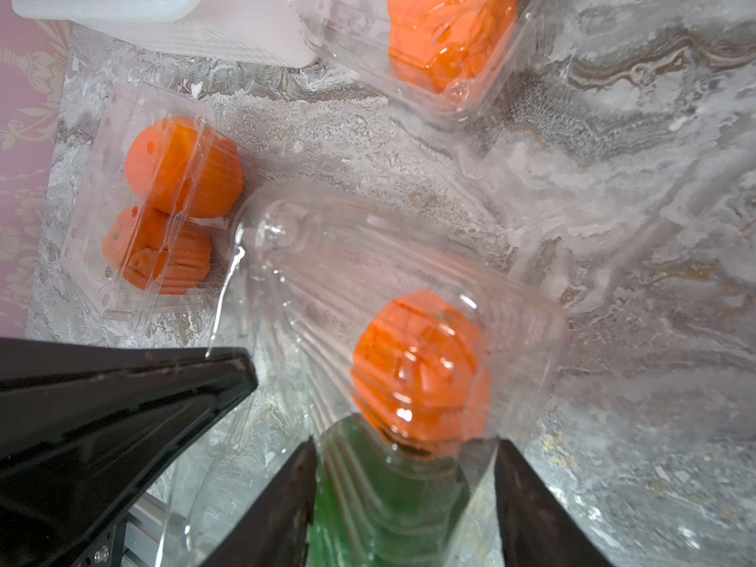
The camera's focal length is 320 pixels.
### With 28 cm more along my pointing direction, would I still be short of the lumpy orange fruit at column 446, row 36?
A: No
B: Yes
A: No

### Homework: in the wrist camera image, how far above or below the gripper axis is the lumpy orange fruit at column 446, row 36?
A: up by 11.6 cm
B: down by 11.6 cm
A: up by 11.6 cm

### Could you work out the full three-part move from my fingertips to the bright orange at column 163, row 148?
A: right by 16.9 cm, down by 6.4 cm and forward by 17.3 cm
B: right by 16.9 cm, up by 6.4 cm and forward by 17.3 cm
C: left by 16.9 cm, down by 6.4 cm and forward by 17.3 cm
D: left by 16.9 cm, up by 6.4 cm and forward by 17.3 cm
D: left by 16.9 cm, up by 6.4 cm and forward by 17.3 cm

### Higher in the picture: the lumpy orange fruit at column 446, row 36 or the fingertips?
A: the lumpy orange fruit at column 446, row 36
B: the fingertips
A: the lumpy orange fruit at column 446, row 36

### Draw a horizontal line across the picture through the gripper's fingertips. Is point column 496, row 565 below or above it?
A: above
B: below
B: below

